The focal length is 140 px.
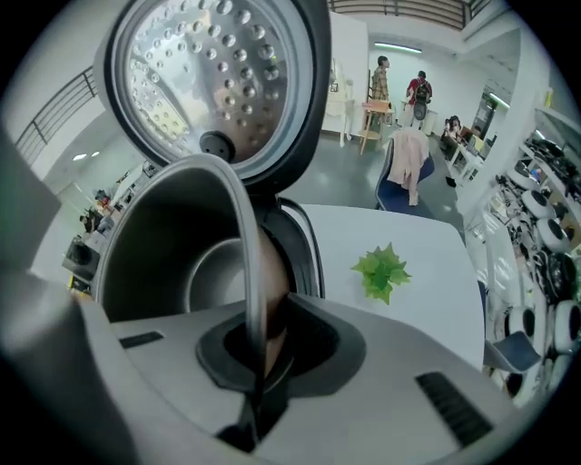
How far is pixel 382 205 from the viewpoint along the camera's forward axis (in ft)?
2.629

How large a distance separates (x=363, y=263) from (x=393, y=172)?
0.776 metres

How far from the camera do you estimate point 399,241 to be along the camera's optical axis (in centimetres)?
33.0

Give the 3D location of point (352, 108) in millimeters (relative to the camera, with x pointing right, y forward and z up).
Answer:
(1069, 1732, 2012)

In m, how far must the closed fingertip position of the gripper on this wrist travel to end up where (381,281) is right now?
0.217

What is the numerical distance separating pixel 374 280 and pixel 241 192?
0.262 meters

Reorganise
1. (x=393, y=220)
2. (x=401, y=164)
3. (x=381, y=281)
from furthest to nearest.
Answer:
(x=401, y=164), (x=393, y=220), (x=381, y=281)

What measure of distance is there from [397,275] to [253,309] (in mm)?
261

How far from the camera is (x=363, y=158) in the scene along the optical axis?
187.1 centimetres

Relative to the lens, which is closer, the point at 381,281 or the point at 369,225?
the point at 381,281

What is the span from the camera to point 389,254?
22.8 cm

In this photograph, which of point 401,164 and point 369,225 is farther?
point 401,164

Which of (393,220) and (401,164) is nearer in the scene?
(393,220)

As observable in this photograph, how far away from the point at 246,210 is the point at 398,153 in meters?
0.946

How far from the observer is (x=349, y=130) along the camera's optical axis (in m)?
2.068

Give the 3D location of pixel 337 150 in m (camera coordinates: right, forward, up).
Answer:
(0.813, 2.051, 1.315)

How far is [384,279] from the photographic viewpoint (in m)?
0.218

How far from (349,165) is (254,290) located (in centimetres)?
215.6

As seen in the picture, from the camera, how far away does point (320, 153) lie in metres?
2.030

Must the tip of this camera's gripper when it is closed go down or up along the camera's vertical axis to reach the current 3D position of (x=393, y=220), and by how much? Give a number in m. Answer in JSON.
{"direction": "up", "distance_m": 0.079}

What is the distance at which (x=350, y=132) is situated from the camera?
2091 millimetres

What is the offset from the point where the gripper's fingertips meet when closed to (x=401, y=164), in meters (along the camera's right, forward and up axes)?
(0.686, 0.536, 0.436)

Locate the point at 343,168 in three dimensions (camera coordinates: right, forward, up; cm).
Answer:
(77.2, 176.9, 84.8)

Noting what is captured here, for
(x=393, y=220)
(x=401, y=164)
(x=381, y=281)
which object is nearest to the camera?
(x=381, y=281)

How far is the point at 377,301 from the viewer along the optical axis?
0.811 feet

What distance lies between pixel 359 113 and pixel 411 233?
2.587 meters
